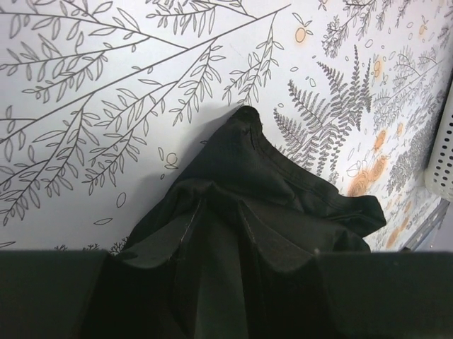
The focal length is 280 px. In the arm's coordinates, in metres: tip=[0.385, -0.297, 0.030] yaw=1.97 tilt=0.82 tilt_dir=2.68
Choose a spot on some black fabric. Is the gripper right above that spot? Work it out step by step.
Black fabric: pixel (269, 176)
Going straight down, the gripper lands at: (217, 204)
Gap right in the picture ≈ 0.037 m
Gap up in the picture ≈ 0.007 m
Picture right, in the arm's axes = (cos(yaw), sin(yaw)) = (cos(1.97), sin(1.97)) = (-0.389, 0.921)
Picture up, in the arm's axes = (-sin(yaw), cos(yaw)) = (-0.921, -0.389)
Move = gap right × picture right + gap up × picture up = 0.037 × (-0.389, 0.921) + 0.007 × (-0.921, -0.389) = (-0.021, 0.031) m
Target = tip + move = (0.385, -0.297) + (-0.021, 0.031) = (0.364, -0.266) m
Length of the move = √((-0.021)² + 0.031²) = 0.037 m
Lined up (within 0.02 m)? 0.037 ≥ 0.02, so no
